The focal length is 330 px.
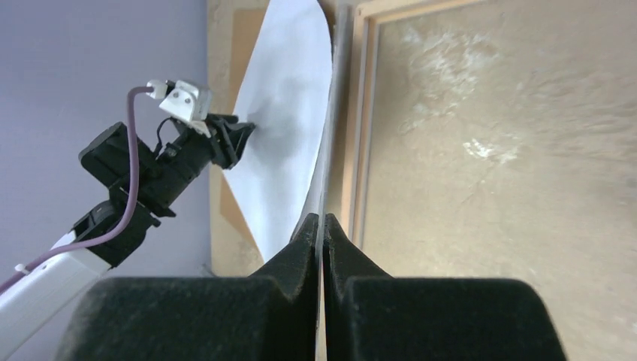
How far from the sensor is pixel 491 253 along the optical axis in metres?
0.282

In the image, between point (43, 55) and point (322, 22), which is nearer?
point (322, 22)

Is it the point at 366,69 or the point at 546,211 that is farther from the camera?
the point at 366,69

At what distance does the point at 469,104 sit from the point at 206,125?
0.330 m

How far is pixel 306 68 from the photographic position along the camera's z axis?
444mm

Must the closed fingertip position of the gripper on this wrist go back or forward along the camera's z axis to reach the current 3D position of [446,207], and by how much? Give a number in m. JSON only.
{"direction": "forward", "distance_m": 0.161}

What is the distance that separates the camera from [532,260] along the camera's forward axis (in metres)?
0.258

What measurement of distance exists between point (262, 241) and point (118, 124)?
0.291 m

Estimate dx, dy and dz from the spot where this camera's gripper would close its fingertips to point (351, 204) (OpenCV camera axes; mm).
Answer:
(34, 8, 250)

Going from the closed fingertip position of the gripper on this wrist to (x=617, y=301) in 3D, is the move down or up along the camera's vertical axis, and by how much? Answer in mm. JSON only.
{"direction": "down", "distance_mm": 64}

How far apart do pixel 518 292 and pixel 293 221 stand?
45.7 cm

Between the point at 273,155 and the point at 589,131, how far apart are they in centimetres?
40.6

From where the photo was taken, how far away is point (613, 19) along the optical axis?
0.209 meters

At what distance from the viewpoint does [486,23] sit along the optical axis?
0.268 m

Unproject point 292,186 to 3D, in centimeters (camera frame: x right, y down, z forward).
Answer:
(-4.8, 0.0, 49.0)

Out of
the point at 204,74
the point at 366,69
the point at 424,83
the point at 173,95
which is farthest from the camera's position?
the point at 204,74

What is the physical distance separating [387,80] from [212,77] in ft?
1.572

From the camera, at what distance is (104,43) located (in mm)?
630

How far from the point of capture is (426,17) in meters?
0.308

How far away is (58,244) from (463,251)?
1.504 feet

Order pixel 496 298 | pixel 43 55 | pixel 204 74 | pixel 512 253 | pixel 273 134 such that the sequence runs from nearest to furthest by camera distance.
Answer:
pixel 496 298 < pixel 512 253 < pixel 273 134 < pixel 43 55 < pixel 204 74

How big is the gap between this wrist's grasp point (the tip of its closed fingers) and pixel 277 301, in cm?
11.0

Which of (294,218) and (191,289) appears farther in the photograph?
(294,218)

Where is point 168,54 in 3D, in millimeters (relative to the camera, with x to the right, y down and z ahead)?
(-339, -286, 703)

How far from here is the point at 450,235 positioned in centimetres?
31.0

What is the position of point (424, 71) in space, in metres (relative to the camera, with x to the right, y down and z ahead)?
(0.097, -0.111, 0.315)

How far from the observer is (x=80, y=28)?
0.604 meters
